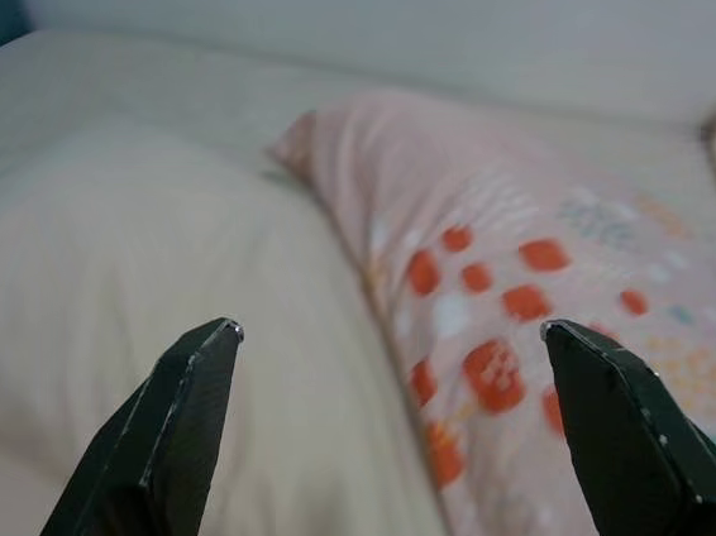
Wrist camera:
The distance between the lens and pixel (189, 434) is 0.081m.
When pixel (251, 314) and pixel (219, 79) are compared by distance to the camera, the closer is pixel (251, 314).
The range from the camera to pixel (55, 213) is 0.413m.
